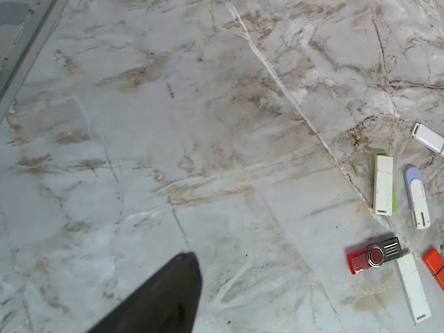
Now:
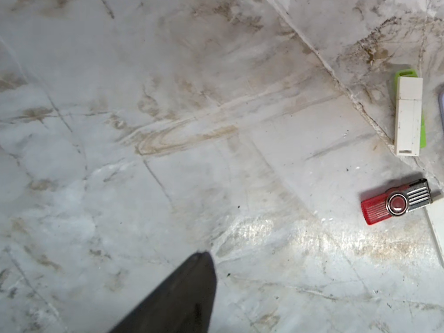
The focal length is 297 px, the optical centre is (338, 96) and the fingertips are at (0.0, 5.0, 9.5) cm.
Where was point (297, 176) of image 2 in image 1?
[297, 230]
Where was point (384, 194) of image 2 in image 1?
[365, 248]
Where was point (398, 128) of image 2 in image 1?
[376, 193]
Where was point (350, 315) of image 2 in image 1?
out of view
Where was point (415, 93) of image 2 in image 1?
[388, 168]
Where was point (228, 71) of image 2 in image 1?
[252, 143]
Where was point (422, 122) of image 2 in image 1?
[393, 191]
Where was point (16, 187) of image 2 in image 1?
[52, 227]
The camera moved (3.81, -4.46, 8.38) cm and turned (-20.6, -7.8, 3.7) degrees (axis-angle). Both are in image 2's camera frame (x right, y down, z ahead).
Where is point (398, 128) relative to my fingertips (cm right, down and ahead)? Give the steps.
Match in image 1: (376, 193)
Lens distortion: small, but non-square pixels can throw off triangulation
Depth: about 22.0 cm
Right of the camera: about 4.5 cm
Down from the camera: about 2.2 cm
From the fingertips = (right, down, depth) - fingertips = (4.5, 2.2, 22.0) - (0.0, 5.0, 9.5) = (4.5, -2.8, 12.5) cm
Between the fingers? no
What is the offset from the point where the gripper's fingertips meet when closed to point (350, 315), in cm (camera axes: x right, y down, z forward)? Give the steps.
Match in image 1: out of view, so can't triangulate
Depth: about 23.5 cm
Right of the camera: about 1.0 cm
Down from the camera: about 16.2 cm
From the fingertips = (right, down, depth) - fingertips = (1.0, 16.2, 23.5) - (0.0, 5.0, 9.5) = (1.0, 11.2, 14.0) cm
Between the fingers? no
